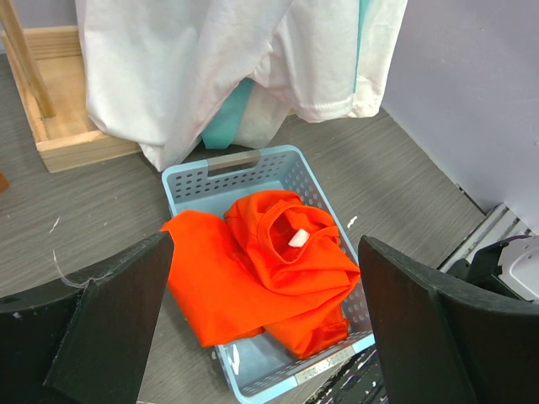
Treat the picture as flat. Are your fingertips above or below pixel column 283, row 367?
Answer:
above
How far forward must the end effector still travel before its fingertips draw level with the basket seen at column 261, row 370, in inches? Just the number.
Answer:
0.7
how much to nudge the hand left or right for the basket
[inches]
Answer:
0.3 to the left
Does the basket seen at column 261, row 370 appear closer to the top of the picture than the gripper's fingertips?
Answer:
no
